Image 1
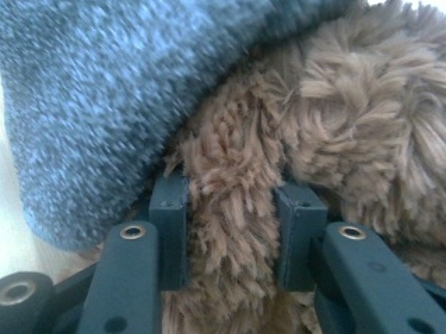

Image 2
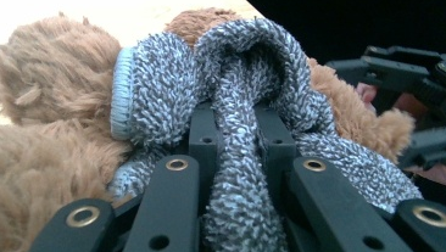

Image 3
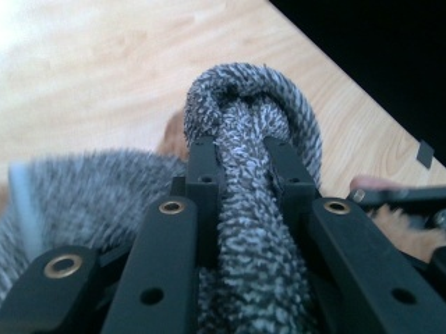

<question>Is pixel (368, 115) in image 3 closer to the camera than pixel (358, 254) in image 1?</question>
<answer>nope</answer>
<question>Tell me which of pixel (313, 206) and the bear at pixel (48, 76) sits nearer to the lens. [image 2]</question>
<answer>pixel (313, 206)</answer>
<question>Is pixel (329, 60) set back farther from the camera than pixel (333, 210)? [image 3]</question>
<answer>yep</answer>
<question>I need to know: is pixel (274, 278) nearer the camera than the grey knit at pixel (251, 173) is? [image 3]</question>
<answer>yep</answer>
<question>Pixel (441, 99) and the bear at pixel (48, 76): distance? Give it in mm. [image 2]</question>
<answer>247 mm</answer>
